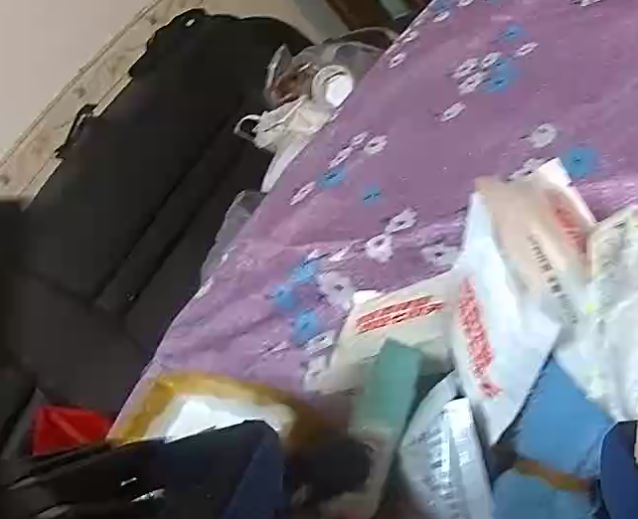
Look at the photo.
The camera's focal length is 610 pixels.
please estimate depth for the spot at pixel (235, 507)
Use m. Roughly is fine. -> About 0.09 m from the camera.
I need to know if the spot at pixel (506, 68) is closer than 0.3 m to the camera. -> No.
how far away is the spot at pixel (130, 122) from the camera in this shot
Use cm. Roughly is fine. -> The depth is 132 cm.
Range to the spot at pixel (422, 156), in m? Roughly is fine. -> 0.42 m from the camera.
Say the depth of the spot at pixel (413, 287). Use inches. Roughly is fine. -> Estimated at 12 in.
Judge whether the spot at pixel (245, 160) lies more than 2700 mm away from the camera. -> No.
